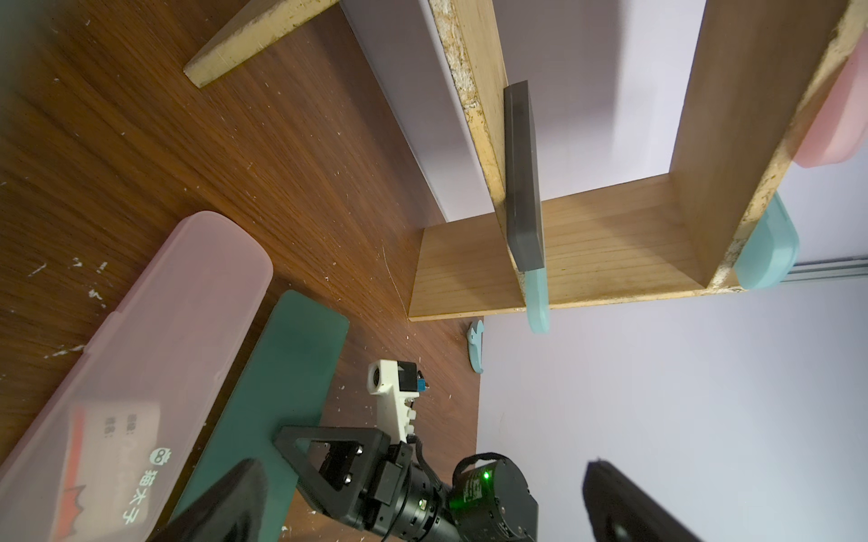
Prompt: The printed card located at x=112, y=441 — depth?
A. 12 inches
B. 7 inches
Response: B. 7 inches

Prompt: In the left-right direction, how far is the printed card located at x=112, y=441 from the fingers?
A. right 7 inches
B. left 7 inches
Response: B. left 7 inches

